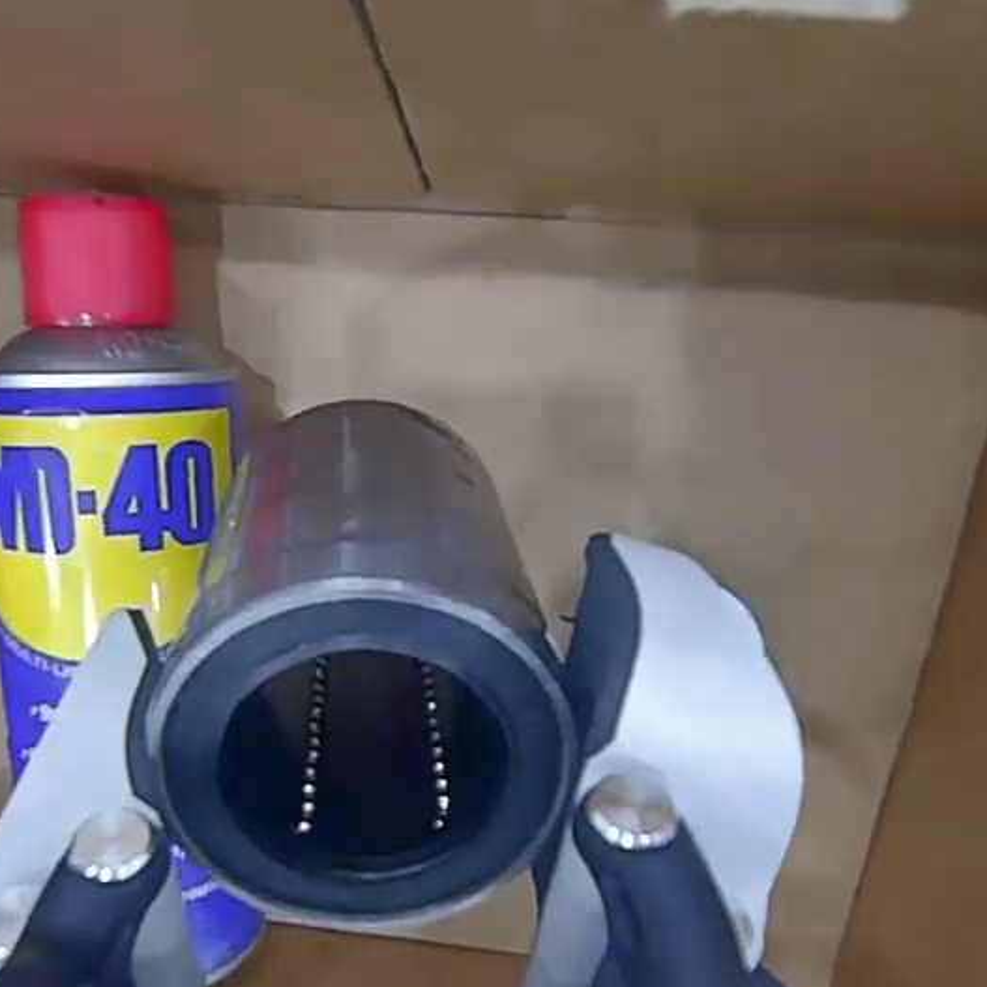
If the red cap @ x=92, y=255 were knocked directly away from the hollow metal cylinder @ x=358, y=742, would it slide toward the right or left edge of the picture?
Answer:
left
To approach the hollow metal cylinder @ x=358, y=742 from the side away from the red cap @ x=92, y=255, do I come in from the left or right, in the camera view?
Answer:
right
